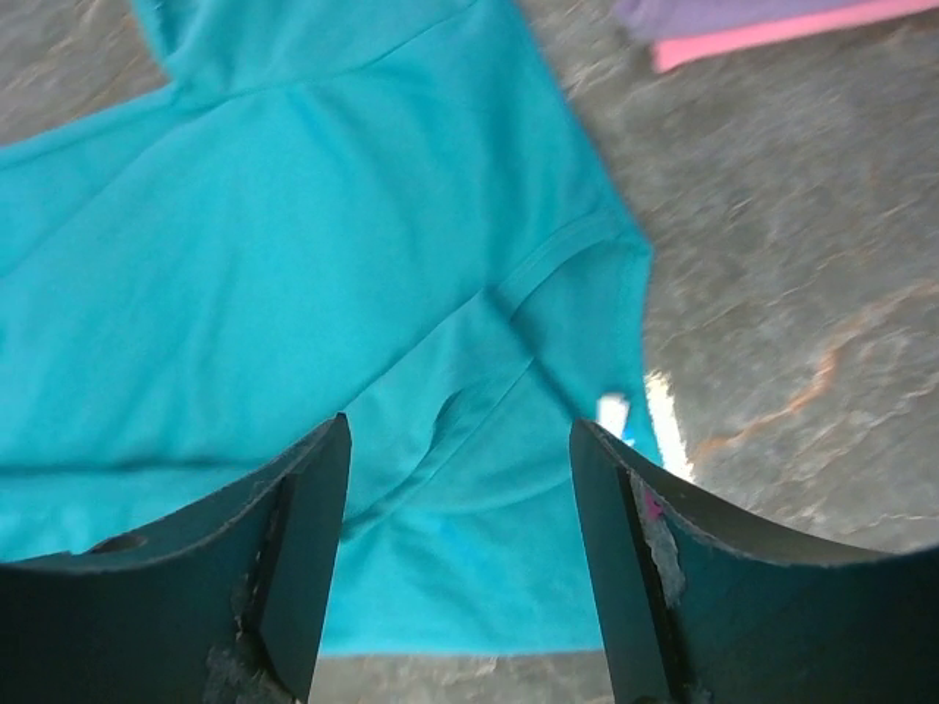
Query: Stitching this image onto the left end of a panorama, would the fabric near (653, 22) sit nearer the stitch line than the far edge?
Result: Yes.
Query: Which half of the picture would contain the part of the fabric near (653, 22), right or left, after a flip that keeps the top and bottom edges where they are?
Result: Left.
